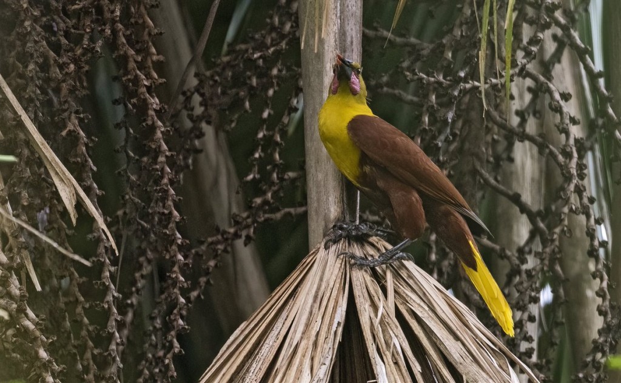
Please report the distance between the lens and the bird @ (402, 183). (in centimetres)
roughly 123.1 centimetres
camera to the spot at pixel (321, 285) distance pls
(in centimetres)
roughly 111.7 centimetres
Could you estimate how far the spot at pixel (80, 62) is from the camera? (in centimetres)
roughly 120.0 centimetres
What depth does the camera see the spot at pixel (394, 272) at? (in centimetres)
roughly 115.3 centimetres
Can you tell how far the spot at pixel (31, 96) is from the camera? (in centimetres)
roughly 117.2 centimetres
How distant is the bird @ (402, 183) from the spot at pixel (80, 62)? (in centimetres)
roughly 45.6 centimetres
